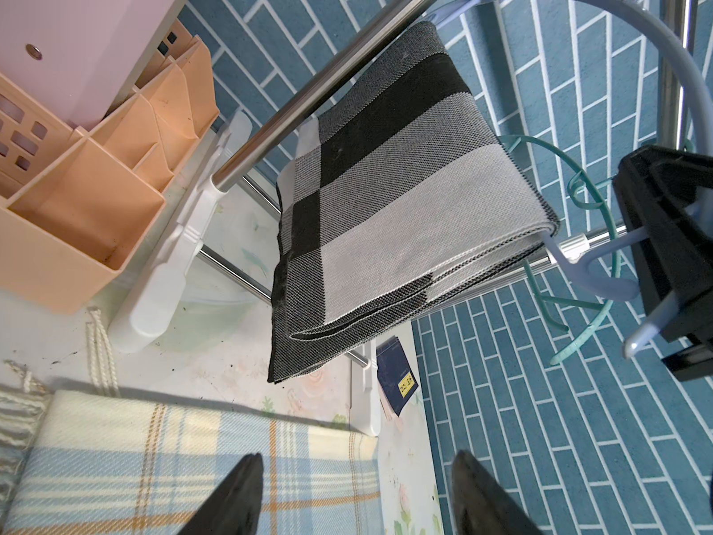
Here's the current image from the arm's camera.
Input: is pixel (247,219) behind pixel (448,518) depth-wise
Reply YES or NO.
Output: NO.
